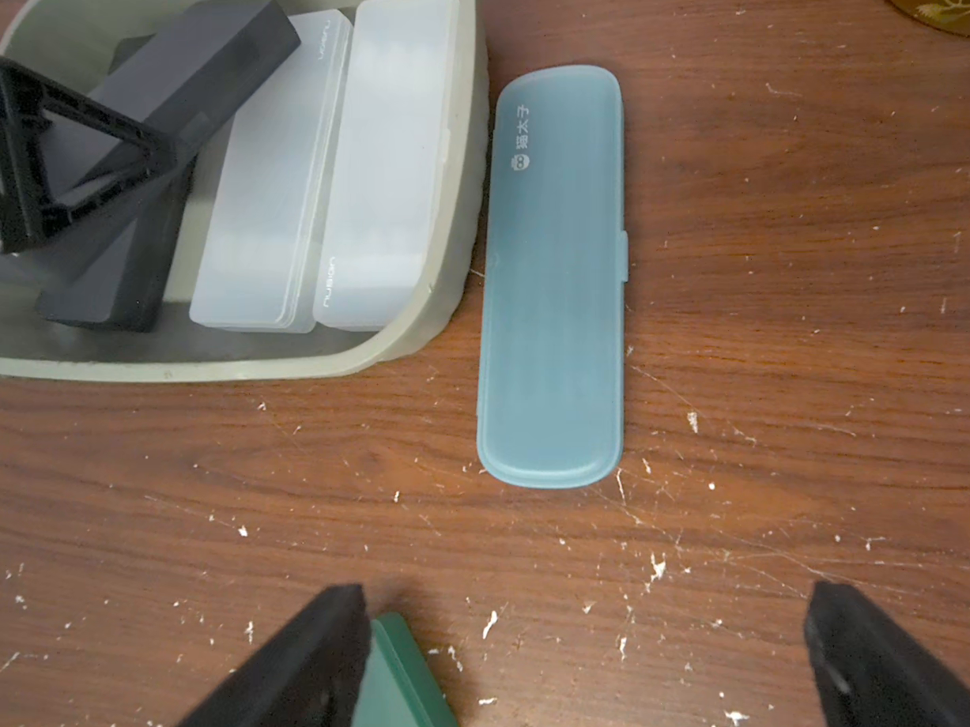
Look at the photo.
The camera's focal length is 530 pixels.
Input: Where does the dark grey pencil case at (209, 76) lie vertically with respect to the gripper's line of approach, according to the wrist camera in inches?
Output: Up 2.6 inches
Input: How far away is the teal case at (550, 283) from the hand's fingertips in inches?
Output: ~7.8 inches
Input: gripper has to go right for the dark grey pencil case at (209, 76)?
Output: No
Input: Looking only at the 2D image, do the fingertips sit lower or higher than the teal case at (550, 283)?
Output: Lower
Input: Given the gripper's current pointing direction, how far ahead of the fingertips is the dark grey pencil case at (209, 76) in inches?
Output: ~11.3 inches
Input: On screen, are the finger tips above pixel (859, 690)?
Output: Yes
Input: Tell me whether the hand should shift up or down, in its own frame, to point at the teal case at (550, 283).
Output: Down
